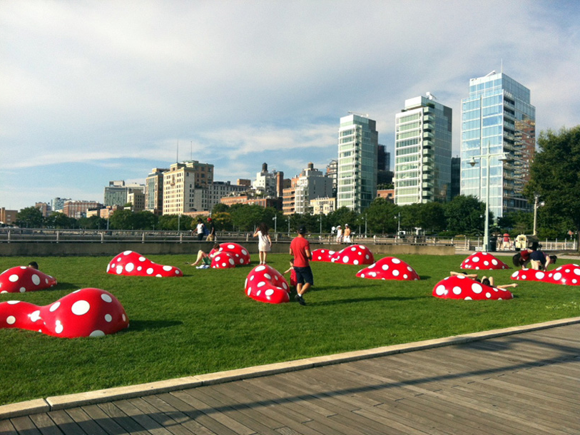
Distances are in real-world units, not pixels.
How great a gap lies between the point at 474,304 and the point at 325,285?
15.9 ft

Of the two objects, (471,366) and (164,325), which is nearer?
(471,366)

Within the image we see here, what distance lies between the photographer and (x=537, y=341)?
8855mm

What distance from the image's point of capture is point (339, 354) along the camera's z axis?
738cm

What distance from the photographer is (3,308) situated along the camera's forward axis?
8551 millimetres

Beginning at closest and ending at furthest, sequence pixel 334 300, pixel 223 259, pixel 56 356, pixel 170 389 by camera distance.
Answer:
1. pixel 170 389
2. pixel 56 356
3. pixel 334 300
4. pixel 223 259

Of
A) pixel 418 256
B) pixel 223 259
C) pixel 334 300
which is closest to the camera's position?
pixel 334 300

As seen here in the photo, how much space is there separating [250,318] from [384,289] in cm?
661

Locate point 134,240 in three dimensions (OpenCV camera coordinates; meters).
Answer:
(-9.52, 1.42, 30.82)

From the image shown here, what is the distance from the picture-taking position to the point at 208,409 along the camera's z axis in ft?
16.9

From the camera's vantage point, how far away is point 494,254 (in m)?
40.8

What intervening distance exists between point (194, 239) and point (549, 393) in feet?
106

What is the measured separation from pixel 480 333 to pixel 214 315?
206 inches

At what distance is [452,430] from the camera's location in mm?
4817

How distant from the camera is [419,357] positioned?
7478 millimetres

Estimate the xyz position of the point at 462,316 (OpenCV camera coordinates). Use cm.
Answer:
(386, 221, 1128)

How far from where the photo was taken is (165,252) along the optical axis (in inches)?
1203

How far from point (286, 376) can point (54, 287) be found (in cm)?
992

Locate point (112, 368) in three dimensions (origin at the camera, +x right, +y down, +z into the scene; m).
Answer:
(-2.28, 1.93, 6.45)

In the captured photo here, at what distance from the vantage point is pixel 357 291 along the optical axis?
15134 millimetres

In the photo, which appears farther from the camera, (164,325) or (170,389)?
(164,325)

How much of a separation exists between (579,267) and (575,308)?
722 centimetres

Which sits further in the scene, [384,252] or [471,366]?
[384,252]
